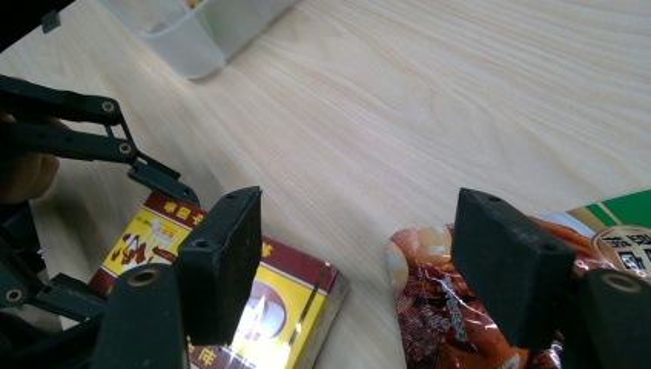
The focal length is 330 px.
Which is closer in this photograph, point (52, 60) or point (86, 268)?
point (86, 268)

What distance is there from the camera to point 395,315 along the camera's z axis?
0.147 metres

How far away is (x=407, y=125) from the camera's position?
19.4 centimetres

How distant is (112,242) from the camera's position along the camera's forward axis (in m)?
0.216

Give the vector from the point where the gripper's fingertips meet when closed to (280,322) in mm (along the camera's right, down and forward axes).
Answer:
(-27, 49, 23)

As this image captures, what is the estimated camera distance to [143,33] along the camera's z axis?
0.223 m

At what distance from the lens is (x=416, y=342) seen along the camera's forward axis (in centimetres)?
13.4

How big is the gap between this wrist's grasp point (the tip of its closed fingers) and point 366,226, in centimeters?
6.2

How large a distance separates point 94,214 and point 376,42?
0.234m

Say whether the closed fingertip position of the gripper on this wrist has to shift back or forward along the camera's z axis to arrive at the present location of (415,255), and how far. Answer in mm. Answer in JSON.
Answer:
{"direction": "forward", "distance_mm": 37}

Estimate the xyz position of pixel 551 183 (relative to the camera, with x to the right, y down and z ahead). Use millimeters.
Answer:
(106, 0, 155)

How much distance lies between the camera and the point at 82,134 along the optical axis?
16.5cm

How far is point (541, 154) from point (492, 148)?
0.073ft

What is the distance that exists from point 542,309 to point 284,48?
0.246 m

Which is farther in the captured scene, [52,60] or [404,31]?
[52,60]

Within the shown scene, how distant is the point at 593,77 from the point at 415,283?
146 mm

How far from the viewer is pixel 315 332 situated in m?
0.136

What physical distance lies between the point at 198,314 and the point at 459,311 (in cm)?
10.6

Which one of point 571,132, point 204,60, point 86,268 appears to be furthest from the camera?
point 204,60

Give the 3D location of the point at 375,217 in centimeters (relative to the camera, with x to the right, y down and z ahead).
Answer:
(2.6, 1.7, 17.2)

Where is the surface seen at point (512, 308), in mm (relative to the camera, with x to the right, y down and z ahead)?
(41, 27, 73)

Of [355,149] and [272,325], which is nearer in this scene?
[272,325]

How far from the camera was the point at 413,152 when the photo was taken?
0.184m

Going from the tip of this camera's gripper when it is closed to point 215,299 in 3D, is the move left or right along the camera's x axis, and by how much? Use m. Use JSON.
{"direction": "left", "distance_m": 0.031}

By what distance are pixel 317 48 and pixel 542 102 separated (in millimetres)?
154

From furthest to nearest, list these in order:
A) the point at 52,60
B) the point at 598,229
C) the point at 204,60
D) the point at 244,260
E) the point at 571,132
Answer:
the point at 52,60 > the point at 204,60 > the point at 571,132 > the point at 598,229 > the point at 244,260

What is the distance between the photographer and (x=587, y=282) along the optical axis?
0.203 ft
